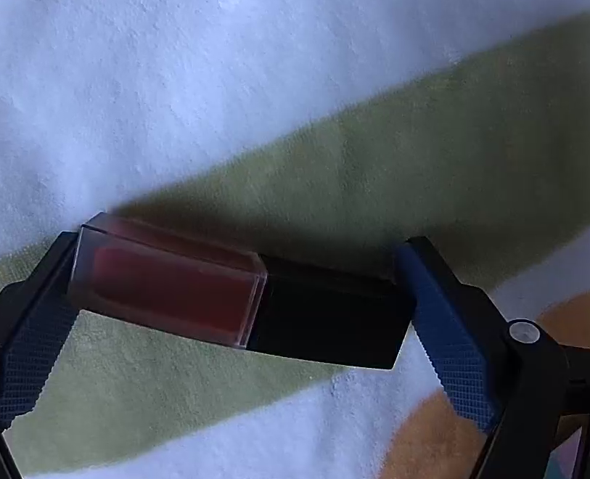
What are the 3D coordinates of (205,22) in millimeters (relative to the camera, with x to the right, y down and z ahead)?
(-25, -59, 111)

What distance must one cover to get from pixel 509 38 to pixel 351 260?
0.091 metres

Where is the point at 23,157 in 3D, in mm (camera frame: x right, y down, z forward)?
(-74, -19, 105)

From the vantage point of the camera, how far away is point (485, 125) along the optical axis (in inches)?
5.26

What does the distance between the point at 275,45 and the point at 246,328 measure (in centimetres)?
7.6

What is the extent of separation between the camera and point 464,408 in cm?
8.3

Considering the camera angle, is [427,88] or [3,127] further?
[427,88]

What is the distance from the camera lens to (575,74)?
0.456ft

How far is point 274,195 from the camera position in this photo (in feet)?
0.411

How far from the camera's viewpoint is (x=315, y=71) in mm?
119

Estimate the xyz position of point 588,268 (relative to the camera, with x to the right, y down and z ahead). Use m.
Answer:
(0.120, 0.020, 0.156)

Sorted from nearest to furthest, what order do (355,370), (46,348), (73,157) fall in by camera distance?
1. (46,348)
2. (73,157)
3. (355,370)

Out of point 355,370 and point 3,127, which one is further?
point 355,370

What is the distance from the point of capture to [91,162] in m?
0.111

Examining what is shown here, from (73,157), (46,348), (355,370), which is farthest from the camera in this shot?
(355,370)

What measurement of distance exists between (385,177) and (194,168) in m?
0.056

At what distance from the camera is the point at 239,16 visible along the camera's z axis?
11.3 centimetres

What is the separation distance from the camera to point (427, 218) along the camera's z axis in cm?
13.5

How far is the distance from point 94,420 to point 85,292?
56 mm

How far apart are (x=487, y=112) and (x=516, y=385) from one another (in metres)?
0.094

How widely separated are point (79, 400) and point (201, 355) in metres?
0.042

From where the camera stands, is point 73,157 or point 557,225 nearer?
point 73,157

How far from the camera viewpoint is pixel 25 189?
0.350 feet
